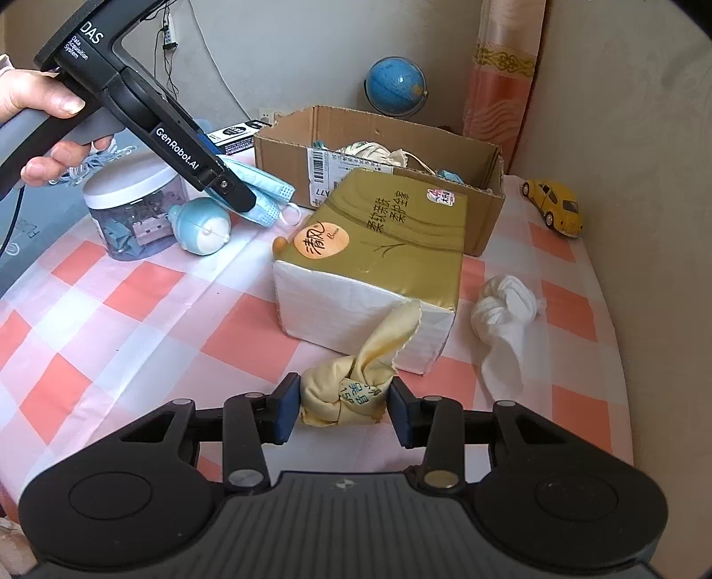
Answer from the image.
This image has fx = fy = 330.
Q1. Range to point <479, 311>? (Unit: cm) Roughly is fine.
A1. approximately 20cm

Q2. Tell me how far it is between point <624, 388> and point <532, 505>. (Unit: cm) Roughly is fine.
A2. approximately 24cm

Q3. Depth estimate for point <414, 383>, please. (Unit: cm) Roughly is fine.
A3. approximately 19cm

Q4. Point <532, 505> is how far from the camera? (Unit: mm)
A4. approximately 44mm

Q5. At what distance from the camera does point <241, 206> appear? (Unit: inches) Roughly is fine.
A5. approximately 8in

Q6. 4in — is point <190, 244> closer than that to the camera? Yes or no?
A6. no

